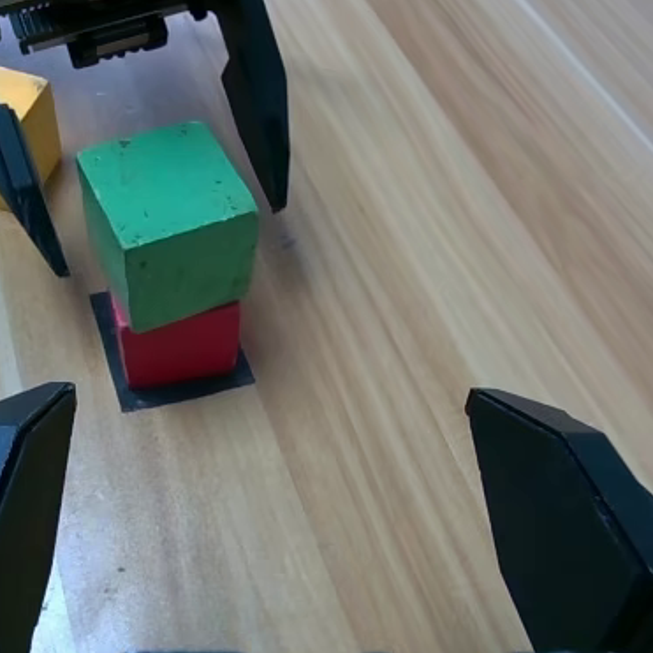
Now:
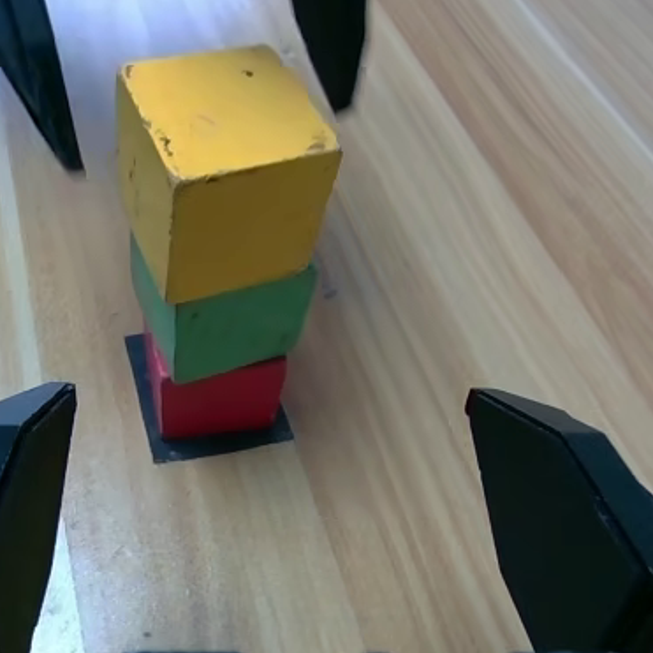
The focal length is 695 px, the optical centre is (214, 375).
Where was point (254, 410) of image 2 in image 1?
[214, 356]
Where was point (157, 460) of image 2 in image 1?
[125, 409]
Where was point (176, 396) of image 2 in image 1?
[138, 345]
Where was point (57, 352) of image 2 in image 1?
[26, 313]
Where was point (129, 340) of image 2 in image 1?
[93, 298]
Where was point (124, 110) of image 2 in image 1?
moved
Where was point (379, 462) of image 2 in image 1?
[337, 399]
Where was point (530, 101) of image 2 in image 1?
[483, 43]
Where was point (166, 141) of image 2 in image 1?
moved
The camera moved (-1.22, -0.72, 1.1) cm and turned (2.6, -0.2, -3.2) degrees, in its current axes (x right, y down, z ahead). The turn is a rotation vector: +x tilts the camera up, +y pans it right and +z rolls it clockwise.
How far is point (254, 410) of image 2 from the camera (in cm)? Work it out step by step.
In image 1: (214, 356)
Lens distortion: small
Corrected for the turn = (214, 356) rotated by (-2.6, 0.2, 3.2) degrees = (217, 388)
Disparity in x = 217 − 254 = -37 px
Pixels from centre = 217 − 214 = 3 px
Depth = (focal length × move right − pixels from centre × move ahead) / disparity = (695 × (-1.22) − 3 × 1.1) / (-37) = (-847.9 − 3.3) / (-37) = -851.2 / (-37) = 23.0 cm
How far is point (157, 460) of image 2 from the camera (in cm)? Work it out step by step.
In image 1: (125, 409)
Lens distortion: small
Corrected for the turn = (125, 409) rotated by (-2.6, 0.2, 3.2) degrees = (125, 436)
Disparity in x = 125 − 157 = -32 px
Pixels from centre = 125 − 214 = -89 px
Depth = (focal length × move right − pixels from centre × move ahead) / disparity = (695 × (-1.22) − (-89) × 1.1) / (-32) = (-847.9 − (-97.9)) / (-32) = -750 / (-32) = 23.4 cm
